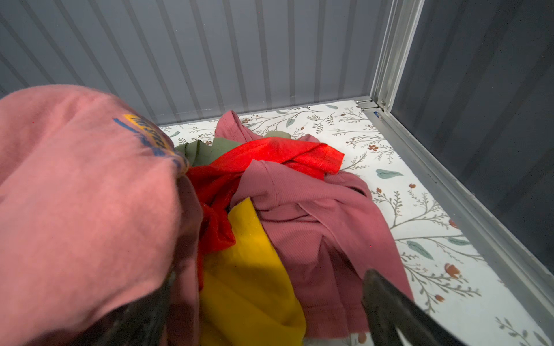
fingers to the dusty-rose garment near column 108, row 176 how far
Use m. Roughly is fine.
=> From the end effector fingertips to the dusty-rose garment near column 108, row 176 it is 0.08 meters.
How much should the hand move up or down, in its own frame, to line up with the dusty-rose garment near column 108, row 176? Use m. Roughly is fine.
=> The TCP, moving up or down in the tool frame to center on the dusty-rose garment near column 108, row 176, needs to go 0.05 meters up.
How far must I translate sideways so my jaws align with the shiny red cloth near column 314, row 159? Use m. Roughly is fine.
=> The sideways correction needed to align the end effector with the shiny red cloth near column 314, row 159 is 0.05 meters to the right.
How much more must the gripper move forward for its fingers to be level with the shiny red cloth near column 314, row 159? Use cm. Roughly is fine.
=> Along the tool axis, the shiny red cloth near column 314, row 159 sits beyond the tool tip by 13 centimeters.
